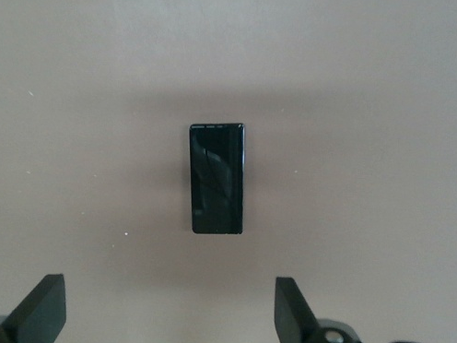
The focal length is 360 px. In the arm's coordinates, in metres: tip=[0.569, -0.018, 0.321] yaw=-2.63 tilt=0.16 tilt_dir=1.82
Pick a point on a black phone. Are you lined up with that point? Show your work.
Black phone: at (216, 144)
Where the gripper would land: (196, 137)
Gap right in the picture ≈ 0.026 m
Gap up in the picture ≈ -0.009 m
Picture right, in the arm's axes = (cos(yaw), sin(yaw)) = (cos(-2.63), sin(-2.63)) = (-0.872, -0.490)
Picture up, in the arm's axes = (-sin(yaw), cos(yaw)) = (0.490, -0.872)
Move = gap right × picture right + gap up × picture up = 0.026 × (-0.872, -0.490) + (-0.009) × (0.490, -0.872) = (-0.027, -0.005) m
New position = tip + move = (0.569, -0.018) + (-0.027, -0.005) = (0.542, -0.023) m
Length of the move = √((-0.027)² + (-0.005)²) = 0.027 m
Lined up (within 0.02 m)? 0.027 ≥ 0.02, so no
